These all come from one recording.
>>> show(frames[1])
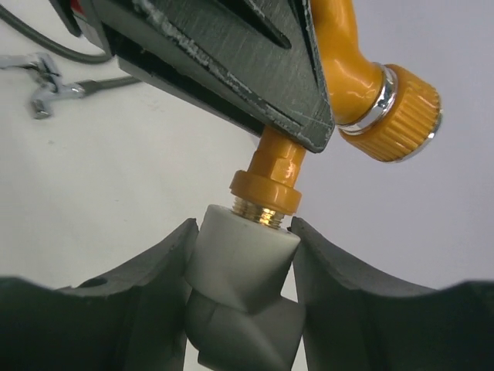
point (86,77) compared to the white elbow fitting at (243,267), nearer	The white elbow fitting at (243,267).
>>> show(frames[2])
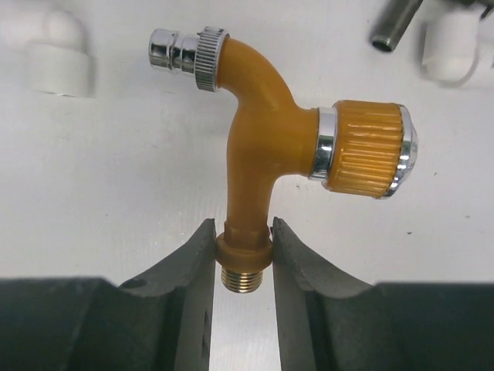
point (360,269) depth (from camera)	28.6 cm.
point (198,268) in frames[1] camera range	10.4 cm.
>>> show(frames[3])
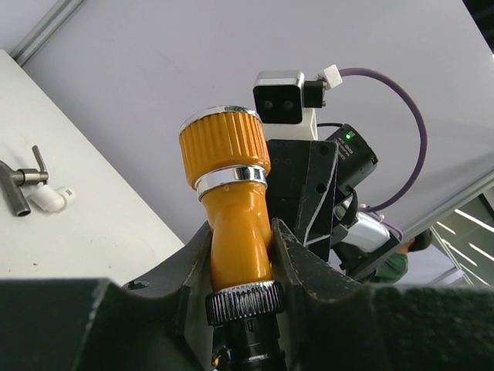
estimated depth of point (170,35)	74.8 cm.
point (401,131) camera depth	78.2 cm.
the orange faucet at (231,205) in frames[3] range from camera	11.4 cm.
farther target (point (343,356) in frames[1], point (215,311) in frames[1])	Point (215,311) in frames[1].
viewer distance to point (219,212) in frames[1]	10.6 cm.
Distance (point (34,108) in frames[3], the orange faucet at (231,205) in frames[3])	74.9 cm.
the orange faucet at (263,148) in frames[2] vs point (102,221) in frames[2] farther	Point (102,221) in frames[2].
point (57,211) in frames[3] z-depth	53.3 cm.
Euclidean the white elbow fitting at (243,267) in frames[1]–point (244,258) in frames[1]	0.3 cm.
